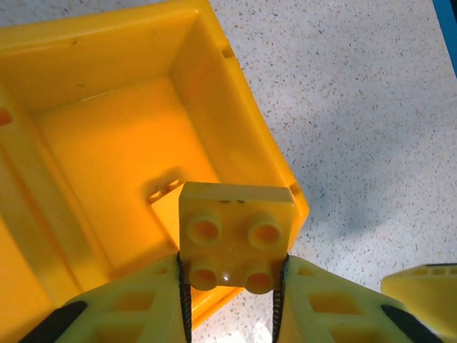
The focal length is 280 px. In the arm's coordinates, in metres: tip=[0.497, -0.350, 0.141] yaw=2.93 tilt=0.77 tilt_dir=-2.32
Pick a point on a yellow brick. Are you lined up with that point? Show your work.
Yellow brick: at (235, 232)
Spot straight below the gripper: (232, 273)
Error right in the picture ≈ -0.006 m
Error up in the picture ≈ 0.015 m
Picture right, in the arm's axes = (cos(yaw), sin(yaw)) = (cos(2.93), sin(2.93)) = (-0.978, 0.210)
Picture up, in the arm's axes = (-sin(yaw), cos(yaw)) = (-0.210, -0.978)
Move = error right × picture right + error up × picture up = -0.006 × (-0.978, 0.210) + 0.015 × (-0.210, -0.978) = (0.003, -0.016) m
Goal = tip + move = (0.497, -0.350) + (0.003, -0.016) = (0.500, -0.366) m
Length of the move = √(0.003² + (-0.016)²) = 0.016 m
Lined up (within 0.02 m)? 0.016 < 0.02, so yes
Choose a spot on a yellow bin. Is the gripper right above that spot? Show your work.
Yellow bin: at (214, 100)
Spot straight below the gripper: (232, 273)
Error right in the picture ≈ 0.018 m (as if seen from straight overhead; perspective puts the point's pixel left of the landing spot)
Error up in the picture ≈ 0.091 m
Picture right, in the arm's axes = (cos(yaw), sin(yaw)) = (cos(2.93), sin(2.93)) = (-0.978, 0.210)
Picture up, in the arm's axes = (-sin(yaw), cos(yaw)) = (-0.210, -0.978)
Move = error right × picture right + error up × picture up = 0.018 × (-0.978, 0.210) + 0.091 × (-0.210, -0.978) = (-0.037, -0.085) m
Goal = tip + move = (0.497, -0.350) + (-0.037, -0.085) = (0.460, -0.435) m
Length of the move = √((-0.037)² + (-0.085)²) = 0.093 m
Lined up (within 0.02 m)? 0.093 ≥ 0.02, so no
